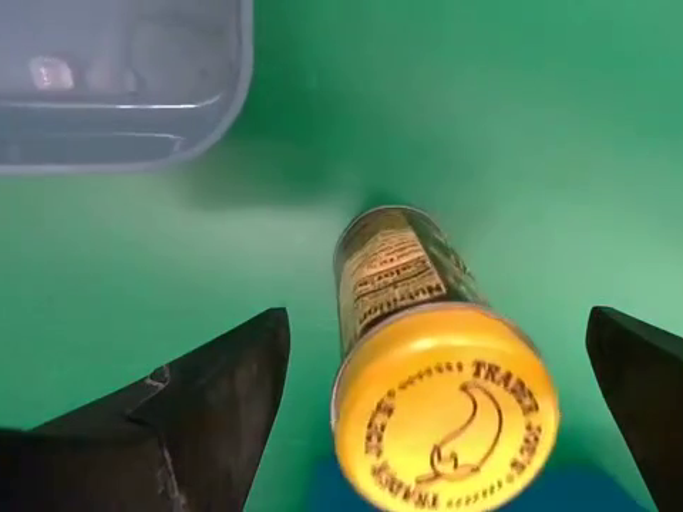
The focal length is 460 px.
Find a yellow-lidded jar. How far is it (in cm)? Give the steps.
Position in the image: (444, 407)
Endpoints: (342, 359), (541, 359)
Size in the image = 541 - 342 = 199 px
Actual size ~ 4.1 cm
Depth = focal length * actual size / size in the image = 460 * 4.1 / 199 = 9.5 cm
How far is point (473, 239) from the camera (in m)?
0.201
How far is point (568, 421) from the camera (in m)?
0.242
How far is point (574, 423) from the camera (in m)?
0.243
